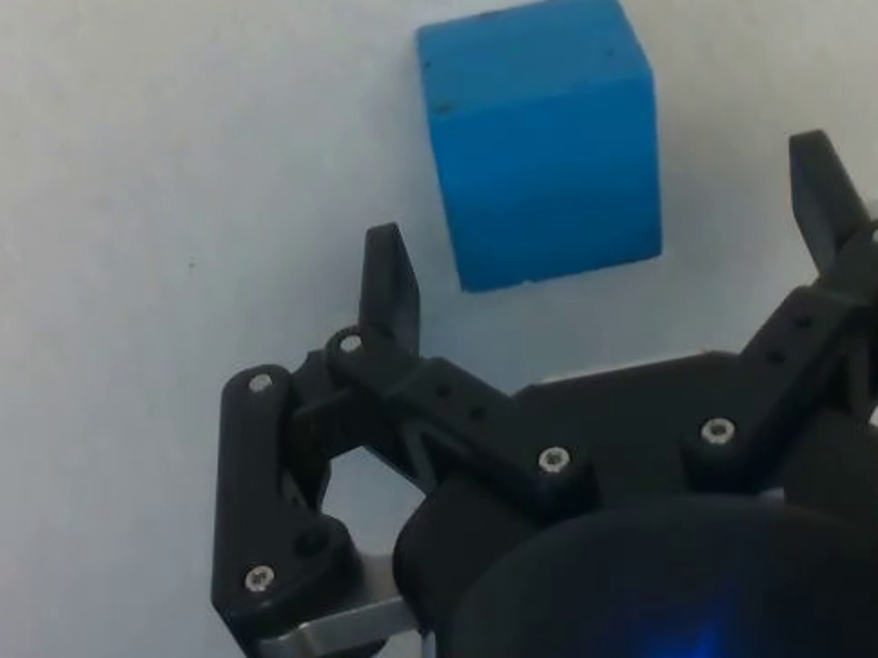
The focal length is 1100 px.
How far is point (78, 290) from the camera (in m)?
0.31
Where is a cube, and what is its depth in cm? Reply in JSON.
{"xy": [539, 138], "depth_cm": 22.8}
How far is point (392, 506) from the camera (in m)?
0.36
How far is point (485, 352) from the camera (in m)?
0.33
